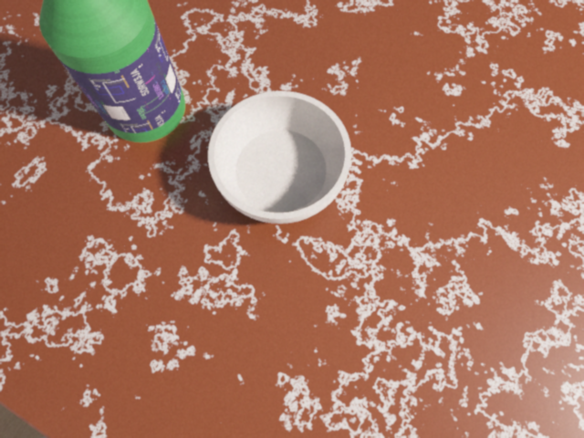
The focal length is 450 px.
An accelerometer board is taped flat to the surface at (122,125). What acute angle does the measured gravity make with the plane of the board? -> About 0°
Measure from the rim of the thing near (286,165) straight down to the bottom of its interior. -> About 0.03 m
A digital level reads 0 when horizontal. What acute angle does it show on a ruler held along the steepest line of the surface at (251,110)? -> About 81°
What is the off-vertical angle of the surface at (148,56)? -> About 0°
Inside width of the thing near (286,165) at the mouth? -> About 0.09 m
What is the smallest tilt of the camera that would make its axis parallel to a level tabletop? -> About 70°
